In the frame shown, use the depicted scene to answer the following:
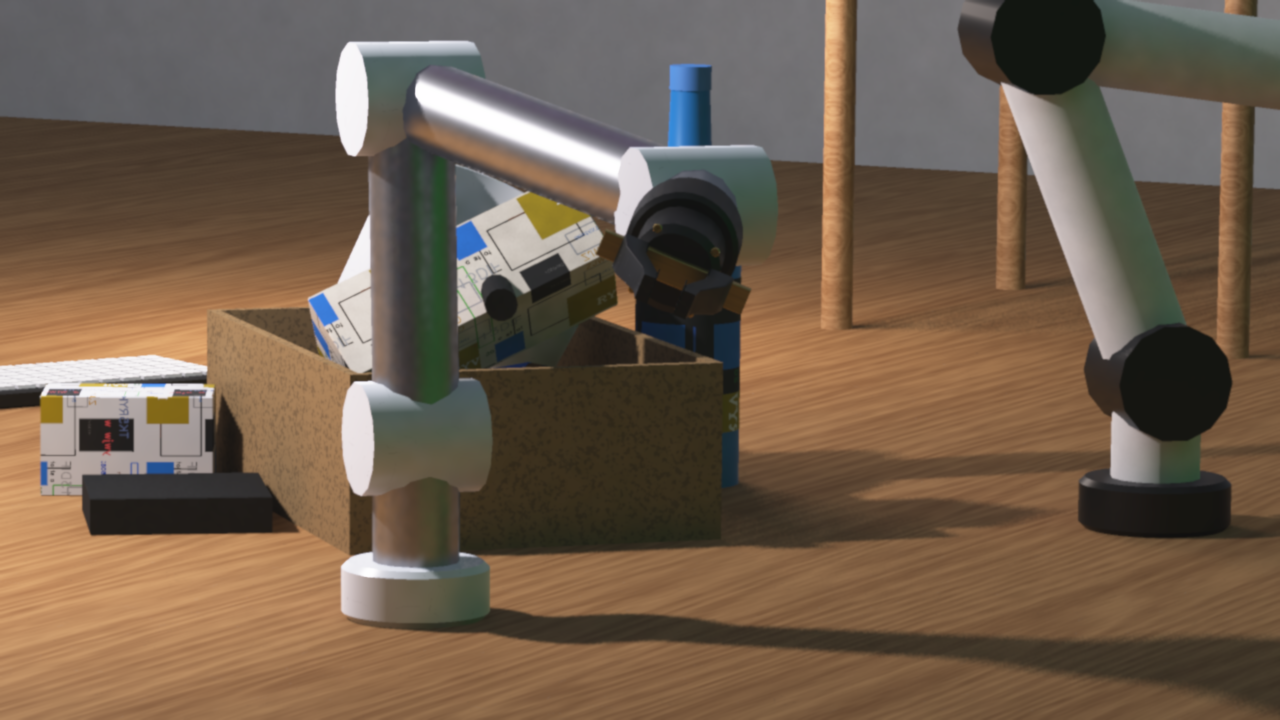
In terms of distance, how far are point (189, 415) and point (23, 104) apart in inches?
129.77

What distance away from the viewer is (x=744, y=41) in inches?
257.62

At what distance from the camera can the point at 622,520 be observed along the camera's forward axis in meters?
3.628

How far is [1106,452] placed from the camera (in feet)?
13.402

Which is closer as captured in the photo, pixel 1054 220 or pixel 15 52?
pixel 1054 220

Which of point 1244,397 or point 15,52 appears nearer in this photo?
point 1244,397

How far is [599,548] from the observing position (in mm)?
3609

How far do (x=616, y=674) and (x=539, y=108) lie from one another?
1.115 ft

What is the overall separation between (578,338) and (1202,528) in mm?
500

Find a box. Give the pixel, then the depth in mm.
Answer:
(176,504), 3645 mm

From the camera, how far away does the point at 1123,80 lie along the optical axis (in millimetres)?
3654

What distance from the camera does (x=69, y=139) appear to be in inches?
264.85

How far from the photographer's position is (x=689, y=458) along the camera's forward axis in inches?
143.23

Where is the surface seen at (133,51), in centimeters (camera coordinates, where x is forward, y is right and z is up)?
(695.9, -65.1, 39.6)

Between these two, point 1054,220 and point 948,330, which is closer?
point 1054,220

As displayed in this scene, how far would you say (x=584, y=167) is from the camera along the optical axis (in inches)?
124.12

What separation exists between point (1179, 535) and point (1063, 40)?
34.7 cm

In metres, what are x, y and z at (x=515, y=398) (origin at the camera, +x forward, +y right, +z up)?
(3.593, -0.083, -0.026)
